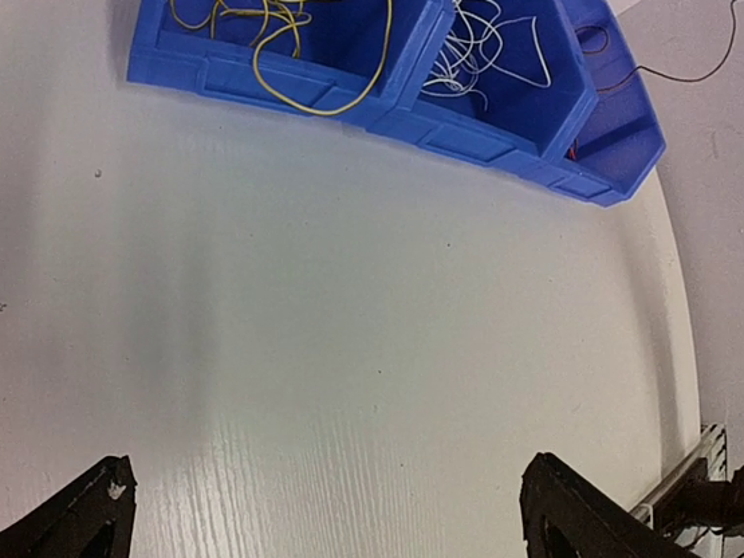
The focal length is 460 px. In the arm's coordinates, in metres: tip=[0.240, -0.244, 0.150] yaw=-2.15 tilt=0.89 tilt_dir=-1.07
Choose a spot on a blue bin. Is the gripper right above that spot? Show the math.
Blue bin: at (170, 55)
Where the gripper would land: (185, 434)
Error right in the picture ≈ -0.039 m
Error up in the picture ≈ 0.180 m
Picture right, in the arm's axes = (cos(yaw), sin(yaw)) = (cos(-2.15), sin(-2.15)) = (-0.547, -0.837)
Picture up, in the arm's axes = (-sin(yaw), cos(yaw)) = (0.837, -0.547)
Move = error right × picture right + error up × picture up = -0.039 × (-0.547, -0.837) + 0.180 × (0.837, -0.547) = (0.172, -0.066) m
Goal = tip + move = (0.240, -0.244) + (0.172, -0.066) = (0.412, -0.310) m
Length of the move = √(0.172² + (-0.066)²) = 0.184 m
Lined up (within 0.02 m)? 0.184 ≥ 0.02, so no
